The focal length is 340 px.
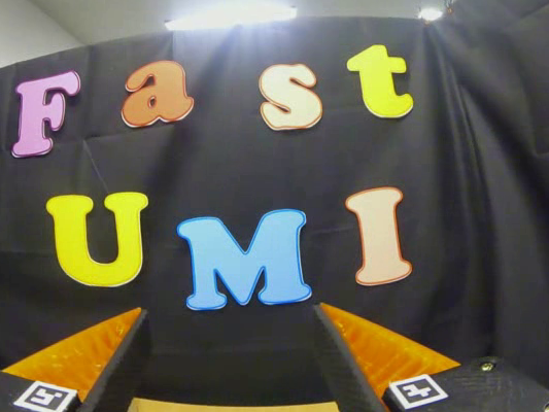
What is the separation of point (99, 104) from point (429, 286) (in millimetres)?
1170

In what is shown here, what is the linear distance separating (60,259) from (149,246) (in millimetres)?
284

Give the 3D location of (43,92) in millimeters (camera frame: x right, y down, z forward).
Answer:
(-757, -416, 844)

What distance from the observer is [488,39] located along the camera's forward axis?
0.721 metres

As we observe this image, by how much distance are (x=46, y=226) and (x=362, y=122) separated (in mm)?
1000

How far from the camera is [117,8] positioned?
210.3 centimetres

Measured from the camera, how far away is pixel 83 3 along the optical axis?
193.5 centimetres

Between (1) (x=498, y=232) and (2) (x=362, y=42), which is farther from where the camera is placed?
(2) (x=362, y=42)

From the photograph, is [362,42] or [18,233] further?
[362,42]

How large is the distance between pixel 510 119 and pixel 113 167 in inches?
44.62

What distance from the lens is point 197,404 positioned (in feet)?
2.719

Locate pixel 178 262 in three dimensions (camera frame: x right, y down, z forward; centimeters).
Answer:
(-25.2, 17.5, 85.7)

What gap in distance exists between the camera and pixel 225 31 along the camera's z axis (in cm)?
94.6

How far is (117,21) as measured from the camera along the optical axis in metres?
2.273

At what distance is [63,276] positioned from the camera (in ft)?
2.649

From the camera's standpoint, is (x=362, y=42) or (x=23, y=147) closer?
(x=23, y=147)

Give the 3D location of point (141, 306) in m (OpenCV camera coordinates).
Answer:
(-0.357, 0.327, 0.837)

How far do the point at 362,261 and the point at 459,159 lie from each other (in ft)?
1.508

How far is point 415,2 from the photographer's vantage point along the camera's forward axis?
225.5 cm

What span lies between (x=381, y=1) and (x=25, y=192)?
300.9cm

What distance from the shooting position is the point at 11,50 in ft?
5.472
